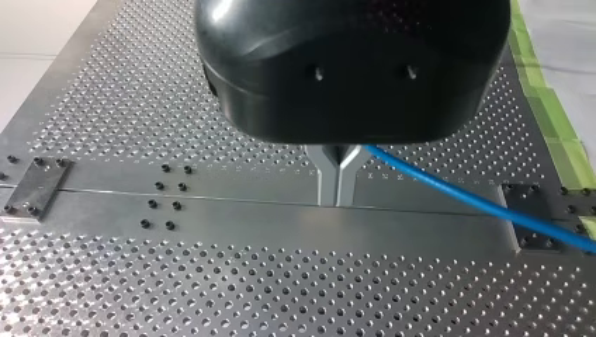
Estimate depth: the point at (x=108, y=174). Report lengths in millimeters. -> 570 mm
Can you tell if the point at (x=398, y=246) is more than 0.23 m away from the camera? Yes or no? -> Yes
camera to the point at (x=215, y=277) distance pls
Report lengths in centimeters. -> 47.7 cm
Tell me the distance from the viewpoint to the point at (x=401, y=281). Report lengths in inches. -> 18.8 in
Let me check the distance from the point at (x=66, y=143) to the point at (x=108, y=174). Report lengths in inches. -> 3.7 in
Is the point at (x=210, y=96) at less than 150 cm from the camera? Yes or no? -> Yes
